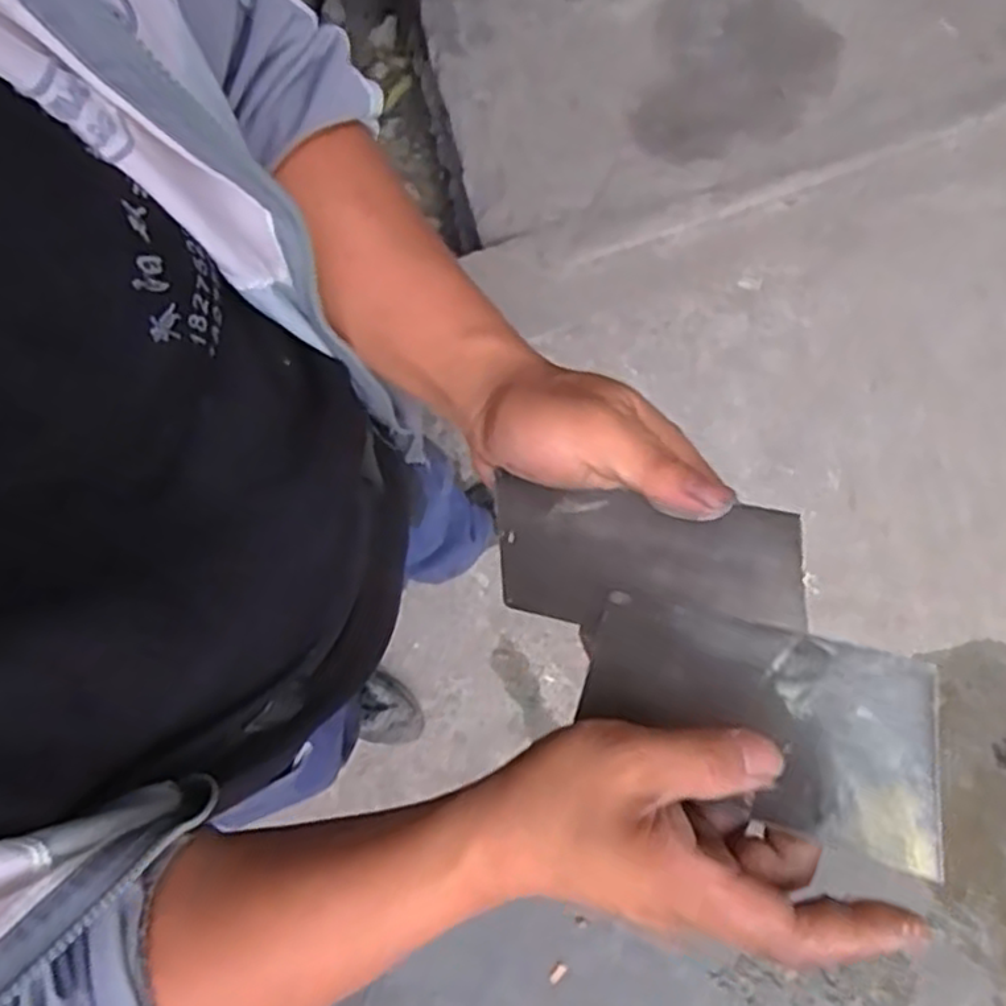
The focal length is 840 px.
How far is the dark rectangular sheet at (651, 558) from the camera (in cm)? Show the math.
Opposite edges: (499, 543), (803, 583)
Actual span ≈ 12.8 cm
Apparent span = √((803 − 499)² + (583 − 543)²) = 307 px
Distance from the camera = focal length × actual span / apparent span = 840 × 12.8 / 307 = 35.0 cm
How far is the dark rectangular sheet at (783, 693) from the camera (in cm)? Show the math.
Opposite edges: (581, 693), (938, 774)
Actual span ≈ 14.2 cm
Apparent span = √((938 − 581)² + (774 − 693)²) = 366 px
Distance from the camera = focal length × actual span / apparent span = 840 × 14.2 / 366 = 32.6 cm
